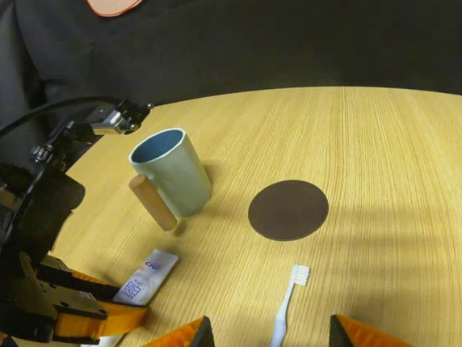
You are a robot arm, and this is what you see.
Which is further off, the dark round coaster near 290,204 or the toothpaste? Use a full sentence. Answer: Of the dark round coaster near 290,204 and the toothpaste, the one sitting further away is the dark round coaster.
More than 0.1 metres wide: is that true of the dark round coaster near 290,204? Answer: no
At what distance from the camera does the toothbrush appear? Roughly is fine. Tell me briefly. Answer: The toothbrush is at a depth of 0.21 metres.
From this vantage point, how far off is the cup? Roughly is fine. Tell me briefly. Answer: The depth of the cup is 0.24 metres.
